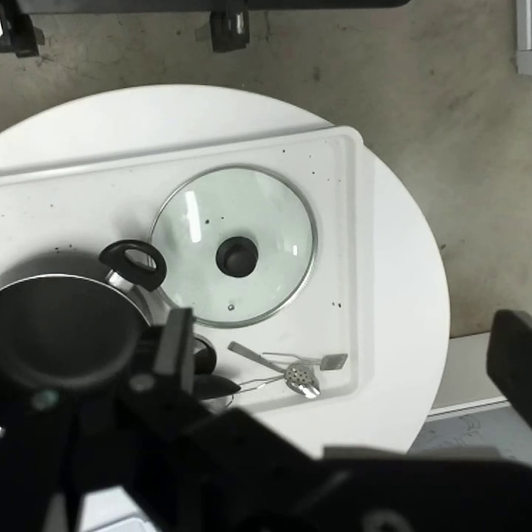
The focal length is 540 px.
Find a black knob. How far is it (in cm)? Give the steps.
Location: (238, 253)
Opposite edges: (216, 257), (257, 257)
Apparent size = 257 - 216 = 41 px
Actual size ≈ 5.9 cm
Distance = focal length * actual size / apparent size = 540 * 5.9 / 41 = 77.7 cm
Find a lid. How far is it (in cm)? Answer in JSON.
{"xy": [234, 224], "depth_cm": 76.5}
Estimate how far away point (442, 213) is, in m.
1.679
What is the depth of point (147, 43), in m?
1.361
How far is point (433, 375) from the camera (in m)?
0.929
